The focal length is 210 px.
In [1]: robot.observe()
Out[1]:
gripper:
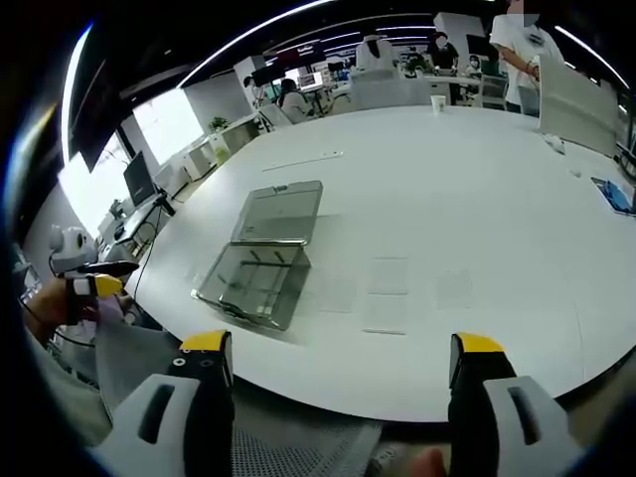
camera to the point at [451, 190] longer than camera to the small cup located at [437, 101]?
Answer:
no
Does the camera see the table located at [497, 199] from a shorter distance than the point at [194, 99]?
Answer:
yes
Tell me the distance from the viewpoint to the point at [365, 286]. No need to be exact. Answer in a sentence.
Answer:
The point at [365, 286] sits about 270 mm away.
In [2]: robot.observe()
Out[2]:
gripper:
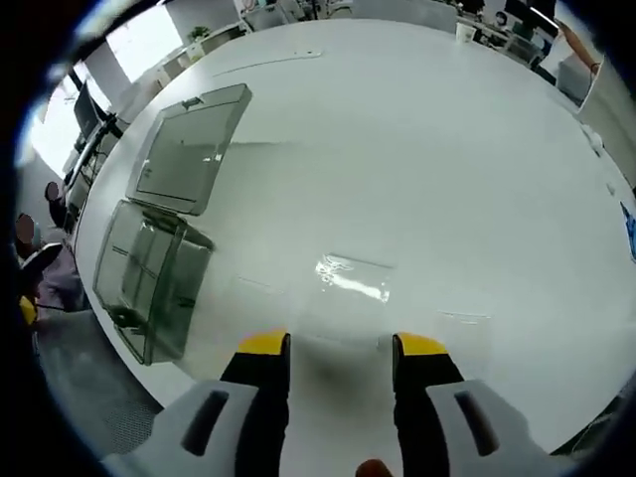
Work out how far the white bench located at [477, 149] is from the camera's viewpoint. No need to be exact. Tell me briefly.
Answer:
About 171 mm from the camera.
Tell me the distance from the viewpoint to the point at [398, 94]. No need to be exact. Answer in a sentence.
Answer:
It's roughly 212 mm from the lens.
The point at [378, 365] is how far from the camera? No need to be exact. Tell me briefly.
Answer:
117 mm from the camera.
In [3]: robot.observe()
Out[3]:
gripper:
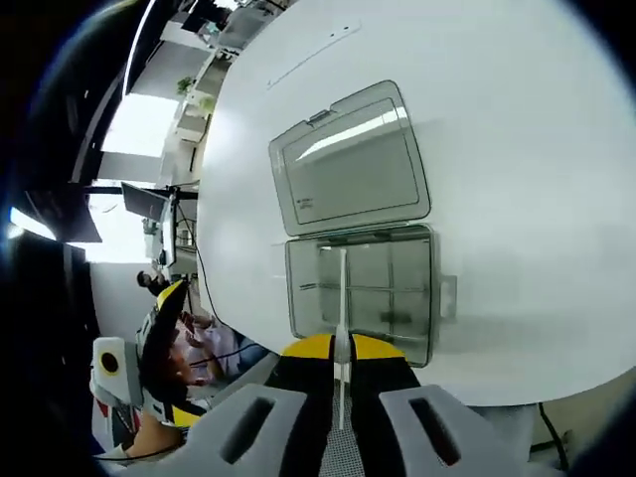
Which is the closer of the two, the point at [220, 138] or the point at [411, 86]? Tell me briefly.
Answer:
Going with the point at [411, 86].
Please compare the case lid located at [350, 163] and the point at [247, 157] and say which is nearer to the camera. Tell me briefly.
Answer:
Closer: the case lid located at [350, 163]
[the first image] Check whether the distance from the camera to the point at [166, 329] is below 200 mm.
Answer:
no
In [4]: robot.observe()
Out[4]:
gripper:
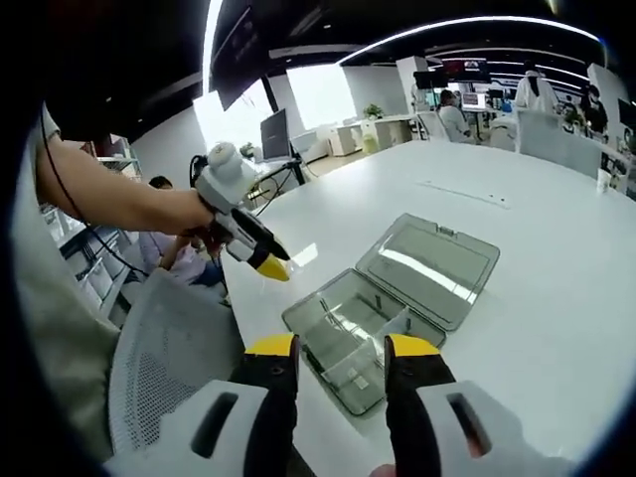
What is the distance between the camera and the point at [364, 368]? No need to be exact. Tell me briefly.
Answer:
206 mm or so.
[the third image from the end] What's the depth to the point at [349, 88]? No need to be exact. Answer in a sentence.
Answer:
The camera is 225 mm from the point at [349, 88].
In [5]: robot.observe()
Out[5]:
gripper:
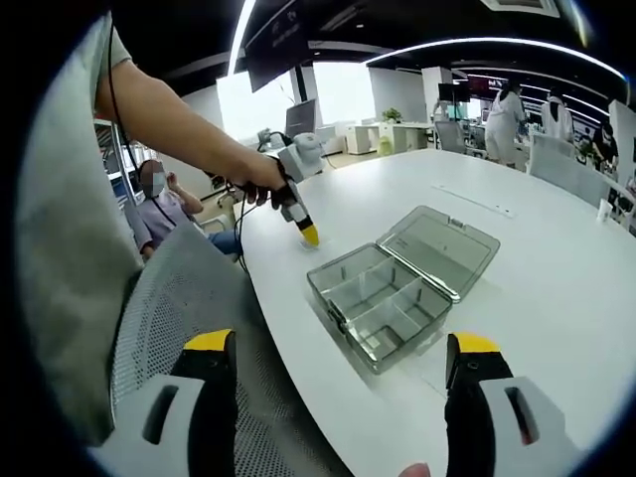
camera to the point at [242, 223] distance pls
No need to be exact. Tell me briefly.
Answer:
Roughly 592 mm.
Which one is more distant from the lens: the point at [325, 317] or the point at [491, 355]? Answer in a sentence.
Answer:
I'd go with the point at [325, 317].
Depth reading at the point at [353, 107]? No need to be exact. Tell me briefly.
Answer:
Depth: 4346 mm.
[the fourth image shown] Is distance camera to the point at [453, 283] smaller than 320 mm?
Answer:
yes
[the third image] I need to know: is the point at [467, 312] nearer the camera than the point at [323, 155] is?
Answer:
yes
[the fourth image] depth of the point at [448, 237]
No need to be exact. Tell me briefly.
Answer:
252 mm.
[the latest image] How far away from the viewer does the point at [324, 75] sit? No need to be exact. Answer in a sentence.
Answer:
It's roughly 3728 mm from the lens.
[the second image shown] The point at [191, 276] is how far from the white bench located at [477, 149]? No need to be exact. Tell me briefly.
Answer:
About 296 mm.
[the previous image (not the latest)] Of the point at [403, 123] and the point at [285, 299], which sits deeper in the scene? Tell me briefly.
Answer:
Probably the point at [403, 123].
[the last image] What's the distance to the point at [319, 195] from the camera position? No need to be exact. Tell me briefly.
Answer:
About 682 mm.
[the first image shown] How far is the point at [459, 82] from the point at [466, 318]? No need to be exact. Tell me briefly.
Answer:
Just about 3258 mm.
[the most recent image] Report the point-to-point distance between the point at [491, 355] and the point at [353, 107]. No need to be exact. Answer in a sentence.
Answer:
That's roughly 5445 mm.
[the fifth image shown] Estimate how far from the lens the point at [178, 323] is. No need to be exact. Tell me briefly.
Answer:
Estimated at 170 mm.
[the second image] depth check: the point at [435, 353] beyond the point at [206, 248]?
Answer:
no
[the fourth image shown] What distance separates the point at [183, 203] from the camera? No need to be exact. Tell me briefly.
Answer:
Close to 215 mm.
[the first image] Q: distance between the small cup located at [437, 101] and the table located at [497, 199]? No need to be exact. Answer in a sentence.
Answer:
I get 653 mm.
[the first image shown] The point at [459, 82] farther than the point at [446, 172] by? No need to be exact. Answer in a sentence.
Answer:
The gap is 1487 mm.
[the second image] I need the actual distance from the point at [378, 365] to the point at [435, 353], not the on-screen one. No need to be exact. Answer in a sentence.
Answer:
The distance is about 50 mm.
